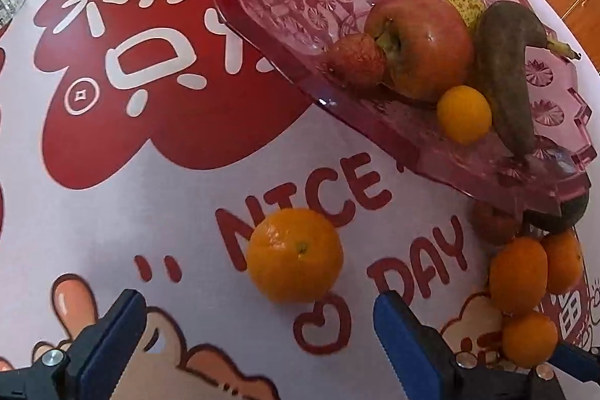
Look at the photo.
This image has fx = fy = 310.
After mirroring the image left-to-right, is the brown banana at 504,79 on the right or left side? left
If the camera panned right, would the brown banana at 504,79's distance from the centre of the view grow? no
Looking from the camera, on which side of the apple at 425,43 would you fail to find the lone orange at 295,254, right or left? right
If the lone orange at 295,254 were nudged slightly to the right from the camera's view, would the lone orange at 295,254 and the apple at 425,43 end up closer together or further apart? closer together
